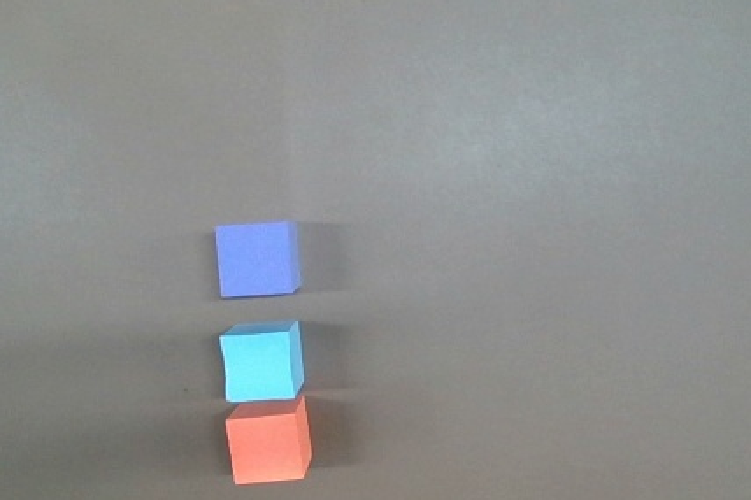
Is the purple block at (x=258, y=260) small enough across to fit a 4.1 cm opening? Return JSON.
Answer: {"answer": false}
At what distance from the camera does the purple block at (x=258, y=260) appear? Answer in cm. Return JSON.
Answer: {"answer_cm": 57.3}
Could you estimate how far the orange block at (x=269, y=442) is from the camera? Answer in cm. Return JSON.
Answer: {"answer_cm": 59.5}
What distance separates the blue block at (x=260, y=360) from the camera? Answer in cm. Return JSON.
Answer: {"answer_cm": 58.6}
